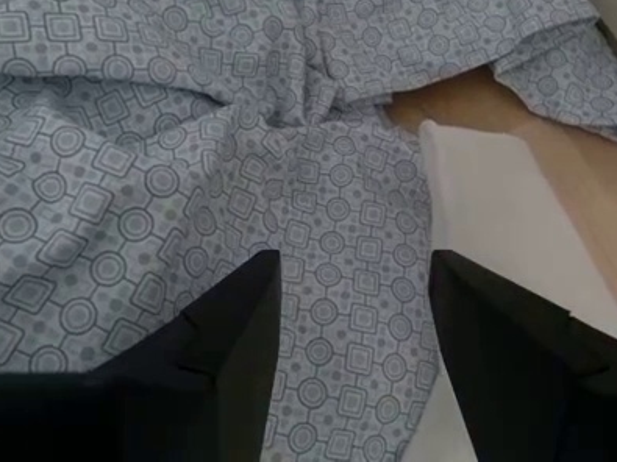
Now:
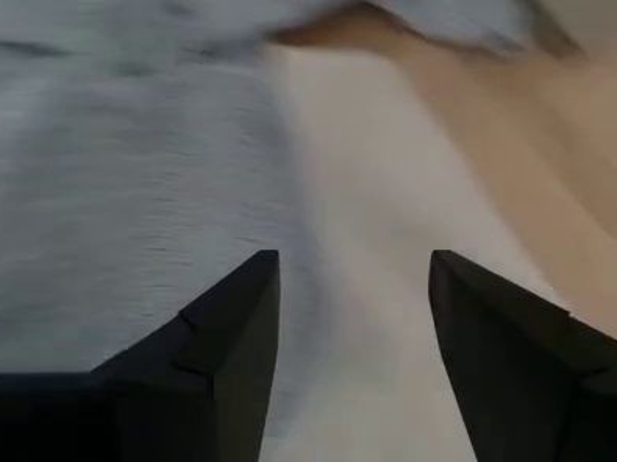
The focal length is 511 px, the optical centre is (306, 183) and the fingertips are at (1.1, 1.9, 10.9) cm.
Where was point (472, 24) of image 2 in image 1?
[586, 107]
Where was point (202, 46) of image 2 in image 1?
[342, 104]
